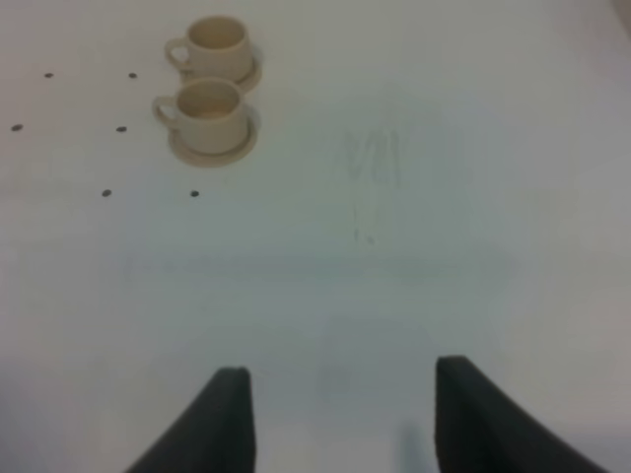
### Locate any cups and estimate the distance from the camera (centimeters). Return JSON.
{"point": [208, 107], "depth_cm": 53}

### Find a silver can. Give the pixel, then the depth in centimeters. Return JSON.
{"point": null, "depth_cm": null}

